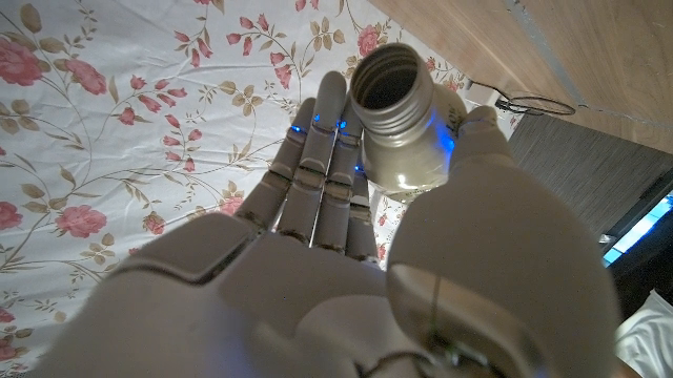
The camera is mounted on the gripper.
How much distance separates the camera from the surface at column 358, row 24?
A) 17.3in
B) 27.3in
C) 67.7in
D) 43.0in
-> A
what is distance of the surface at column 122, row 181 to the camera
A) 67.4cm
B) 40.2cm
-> B
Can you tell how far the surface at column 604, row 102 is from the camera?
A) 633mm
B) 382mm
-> B
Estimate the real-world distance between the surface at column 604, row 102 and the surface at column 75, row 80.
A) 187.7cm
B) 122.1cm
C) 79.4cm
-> C
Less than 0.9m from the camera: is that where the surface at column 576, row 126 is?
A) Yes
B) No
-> B
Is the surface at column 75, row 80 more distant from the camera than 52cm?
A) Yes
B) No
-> B
